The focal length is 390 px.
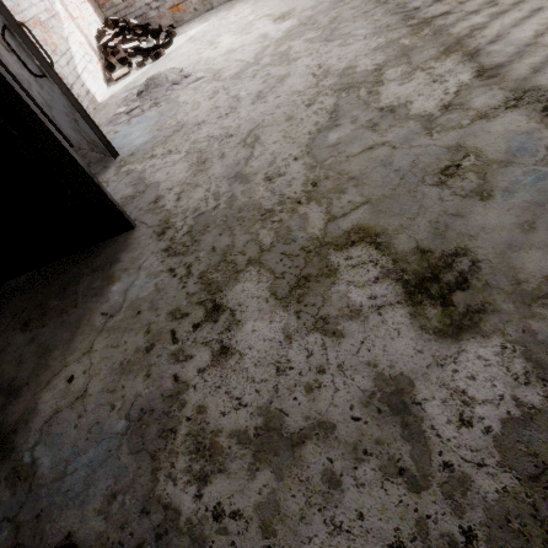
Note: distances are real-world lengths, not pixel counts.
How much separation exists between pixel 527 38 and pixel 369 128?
1.25 m

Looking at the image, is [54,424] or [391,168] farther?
[391,168]

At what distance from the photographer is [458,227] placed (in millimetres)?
1780

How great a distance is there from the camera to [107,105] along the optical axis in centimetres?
553

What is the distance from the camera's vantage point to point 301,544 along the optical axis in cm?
123

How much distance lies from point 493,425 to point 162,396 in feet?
4.39

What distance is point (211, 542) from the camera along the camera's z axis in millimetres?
1337

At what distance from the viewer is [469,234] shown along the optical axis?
1733mm

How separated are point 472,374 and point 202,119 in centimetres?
341

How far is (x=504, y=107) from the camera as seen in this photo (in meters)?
2.21

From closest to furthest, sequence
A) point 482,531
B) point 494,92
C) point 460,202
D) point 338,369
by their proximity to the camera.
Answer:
point 482,531 → point 338,369 → point 460,202 → point 494,92

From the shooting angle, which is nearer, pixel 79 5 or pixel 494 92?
pixel 494 92

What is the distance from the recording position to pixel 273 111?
11.0 ft

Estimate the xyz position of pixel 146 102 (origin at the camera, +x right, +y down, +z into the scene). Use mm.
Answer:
(-1556, -2117, 4874)

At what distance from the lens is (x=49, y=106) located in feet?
13.8

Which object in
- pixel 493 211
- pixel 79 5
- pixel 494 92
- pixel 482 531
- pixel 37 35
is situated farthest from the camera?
pixel 79 5

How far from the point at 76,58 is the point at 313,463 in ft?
20.7

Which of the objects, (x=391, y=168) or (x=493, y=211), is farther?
(x=391, y=168)

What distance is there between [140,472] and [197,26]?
7265mm

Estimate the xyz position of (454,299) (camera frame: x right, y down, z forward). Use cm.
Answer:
(73, 10, 156)

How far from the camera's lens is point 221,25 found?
6148 mm

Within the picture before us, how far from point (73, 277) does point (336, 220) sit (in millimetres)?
1901

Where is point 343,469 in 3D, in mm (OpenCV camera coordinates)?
(235, 654, 1317)
